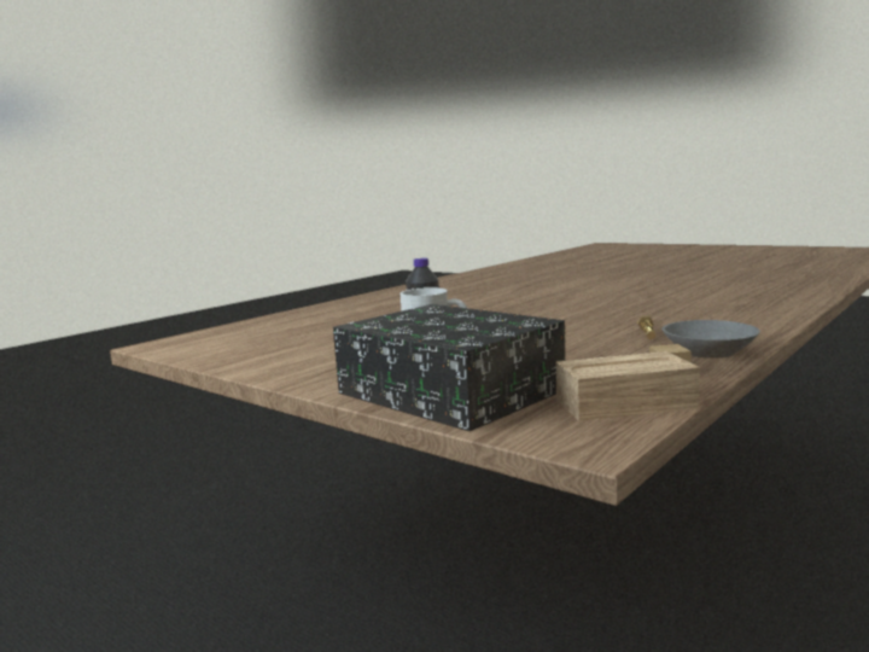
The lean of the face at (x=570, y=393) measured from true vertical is 0 degrees.
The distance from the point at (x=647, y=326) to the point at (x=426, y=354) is 20.4 inches.
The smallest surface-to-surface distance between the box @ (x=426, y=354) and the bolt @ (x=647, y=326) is 11.5 inches.
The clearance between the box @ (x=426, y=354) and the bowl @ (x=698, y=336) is 8.7 inches.
